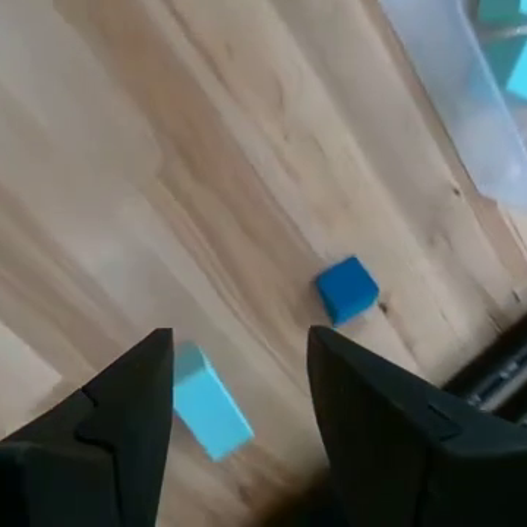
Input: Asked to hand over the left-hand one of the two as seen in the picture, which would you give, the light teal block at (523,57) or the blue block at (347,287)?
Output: The blue block
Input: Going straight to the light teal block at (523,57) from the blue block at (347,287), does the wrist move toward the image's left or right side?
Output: Right
